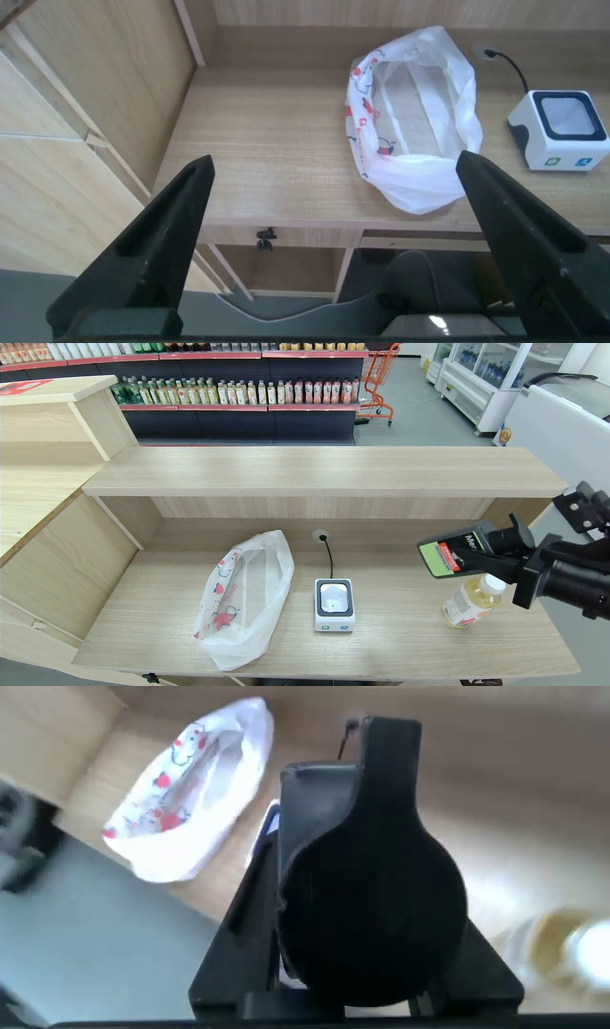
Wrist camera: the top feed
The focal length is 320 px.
width of the bag seen at (413, 124) in scene ... 195 mm
